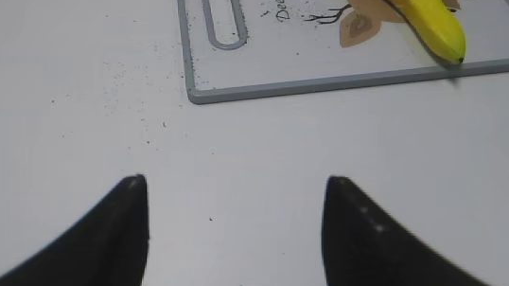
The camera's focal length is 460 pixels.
- Determine if the end effector, advanced 0.8 m along its pointing direction, would still be short of the board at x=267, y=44. True or false?
- False.
- How far do the fingertips need to slide left or right to match up with the board? Roughly is fine. Use a full sentence.
- The left/right displacement of the board relative to the tool tip is 0.04 m to the right.
